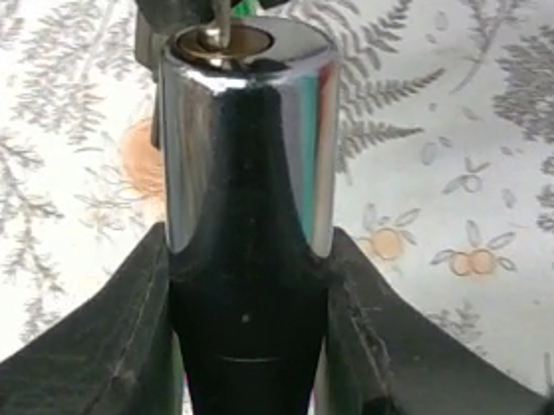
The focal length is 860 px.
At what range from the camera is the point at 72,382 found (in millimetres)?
82

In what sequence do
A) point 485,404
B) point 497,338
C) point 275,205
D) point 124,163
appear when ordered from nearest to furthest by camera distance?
point 485,404
point 275,205
point 497,338
point 124,163

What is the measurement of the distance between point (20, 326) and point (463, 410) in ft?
0.99

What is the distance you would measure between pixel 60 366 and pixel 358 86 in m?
0.29

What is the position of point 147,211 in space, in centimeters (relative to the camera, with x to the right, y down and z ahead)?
(-5.4, 0.1, 35.7)

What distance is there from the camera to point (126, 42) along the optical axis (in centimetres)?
38.0

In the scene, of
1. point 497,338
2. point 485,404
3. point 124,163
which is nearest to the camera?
point 485,404

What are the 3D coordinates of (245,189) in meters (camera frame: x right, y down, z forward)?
(-0.004, -0.002, 0.101)

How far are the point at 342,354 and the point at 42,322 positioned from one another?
275 millimetres

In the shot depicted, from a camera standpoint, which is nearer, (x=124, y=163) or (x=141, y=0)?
(x=141, y=0)

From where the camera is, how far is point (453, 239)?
1.108ft

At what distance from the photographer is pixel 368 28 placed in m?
0.37

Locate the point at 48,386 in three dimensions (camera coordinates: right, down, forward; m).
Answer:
(-0.021, 0.016, 0.080)

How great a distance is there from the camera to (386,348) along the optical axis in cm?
9.2

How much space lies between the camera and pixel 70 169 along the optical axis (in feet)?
1.20

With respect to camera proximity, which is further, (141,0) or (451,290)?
(451,290)

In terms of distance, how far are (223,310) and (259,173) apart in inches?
0.77

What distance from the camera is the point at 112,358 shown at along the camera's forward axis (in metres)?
0.09

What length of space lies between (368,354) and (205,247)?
1.02 inches

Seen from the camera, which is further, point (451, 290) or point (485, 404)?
point (451, 290)

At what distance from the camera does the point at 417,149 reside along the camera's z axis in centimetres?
34.9

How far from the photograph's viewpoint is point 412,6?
14.44 inches
